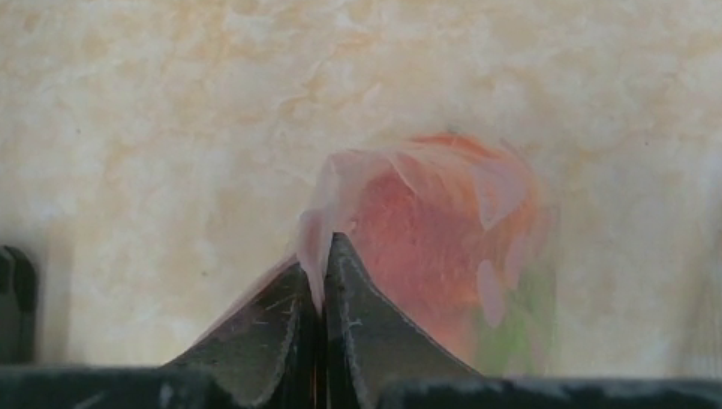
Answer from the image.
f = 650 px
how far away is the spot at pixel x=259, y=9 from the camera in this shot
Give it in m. approximately 0.516m
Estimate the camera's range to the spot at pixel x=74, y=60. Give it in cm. approximately 54.1cm
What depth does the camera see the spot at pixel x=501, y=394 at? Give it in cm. approximately 3.4cm
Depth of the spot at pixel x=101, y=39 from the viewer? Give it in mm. approximately 539mm
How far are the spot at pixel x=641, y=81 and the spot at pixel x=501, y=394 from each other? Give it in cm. approximately 46.5cm
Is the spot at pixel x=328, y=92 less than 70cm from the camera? yes
